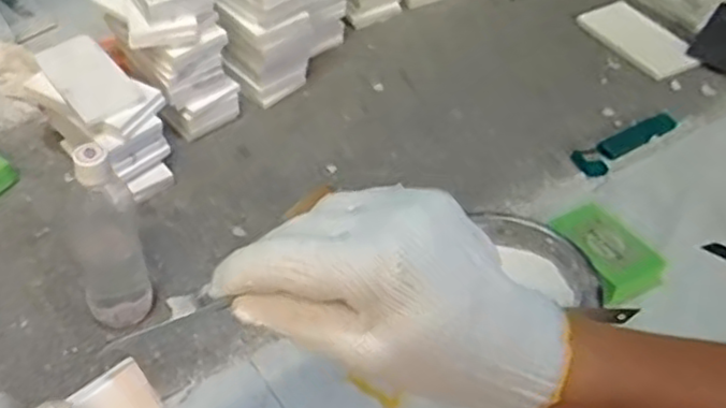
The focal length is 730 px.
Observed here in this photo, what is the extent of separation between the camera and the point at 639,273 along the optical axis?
77.9 cm

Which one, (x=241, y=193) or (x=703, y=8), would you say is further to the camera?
(x=703, y=8)

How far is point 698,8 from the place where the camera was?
115.3cm

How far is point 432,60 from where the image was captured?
105.9cm

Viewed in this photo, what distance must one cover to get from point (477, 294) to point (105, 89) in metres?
0.61

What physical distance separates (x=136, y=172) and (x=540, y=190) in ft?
1.51

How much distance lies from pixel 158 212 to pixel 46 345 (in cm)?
21.0

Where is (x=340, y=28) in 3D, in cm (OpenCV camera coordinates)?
(-4.0, -24.8, 108.2)

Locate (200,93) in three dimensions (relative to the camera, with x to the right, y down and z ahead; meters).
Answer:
(-0.202, -0.135, 0.886)

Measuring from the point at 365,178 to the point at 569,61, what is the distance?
1.181ft

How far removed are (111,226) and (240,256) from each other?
1.321ft

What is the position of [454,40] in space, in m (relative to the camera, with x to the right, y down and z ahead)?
(0.116, -0.225, 1.091)

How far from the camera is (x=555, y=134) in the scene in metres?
0.96

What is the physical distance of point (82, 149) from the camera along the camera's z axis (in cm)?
58.2

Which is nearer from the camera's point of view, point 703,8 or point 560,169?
point 560,169

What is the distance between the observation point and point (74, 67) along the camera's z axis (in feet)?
2.68

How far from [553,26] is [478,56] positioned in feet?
0.47

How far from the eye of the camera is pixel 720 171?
929 millimetres

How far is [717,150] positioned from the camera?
0.96 metres

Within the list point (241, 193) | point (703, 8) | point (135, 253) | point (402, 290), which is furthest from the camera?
point (703, 8)

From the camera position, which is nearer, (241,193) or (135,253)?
(135,253)

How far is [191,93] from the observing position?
0.88 m

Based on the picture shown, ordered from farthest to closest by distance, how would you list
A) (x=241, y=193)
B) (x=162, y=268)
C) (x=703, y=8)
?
(x=703, y=8) > (x=241, y=193) > (x=162, y=268)
